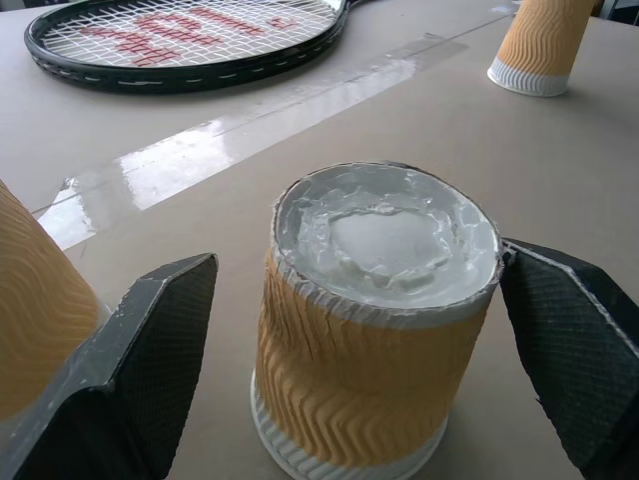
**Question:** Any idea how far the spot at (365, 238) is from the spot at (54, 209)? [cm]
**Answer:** 20.7 cm.

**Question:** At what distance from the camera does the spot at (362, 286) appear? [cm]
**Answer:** 7.6 cm.

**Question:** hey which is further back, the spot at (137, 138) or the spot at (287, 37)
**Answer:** The spot at (287, 37).

